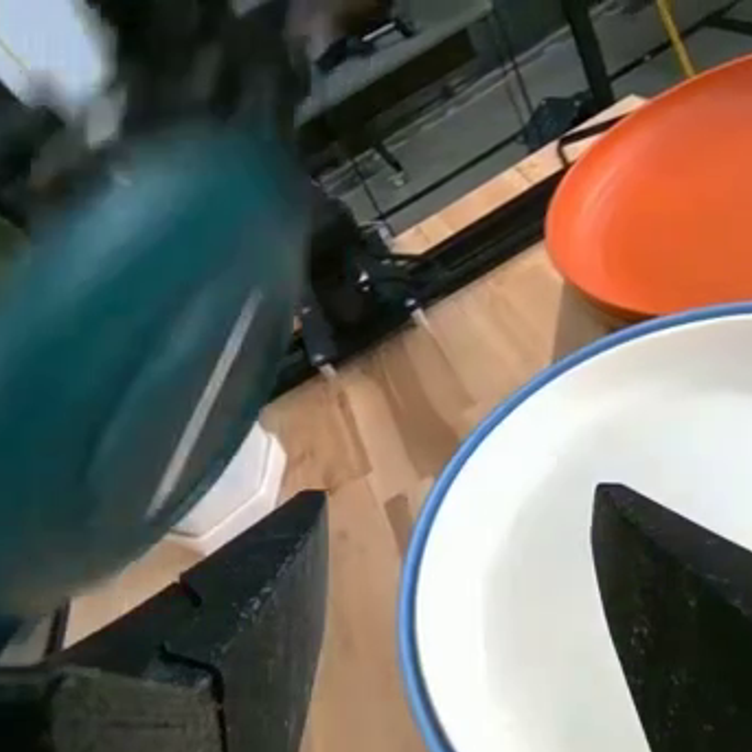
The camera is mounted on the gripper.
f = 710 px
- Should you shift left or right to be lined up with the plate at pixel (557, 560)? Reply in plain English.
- Easy: right.
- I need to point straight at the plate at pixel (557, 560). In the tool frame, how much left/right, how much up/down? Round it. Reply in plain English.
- You'd move 5 centimeters to the right and 9 centimeters down.
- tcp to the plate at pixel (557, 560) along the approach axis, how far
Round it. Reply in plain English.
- It's 12 centimeters.
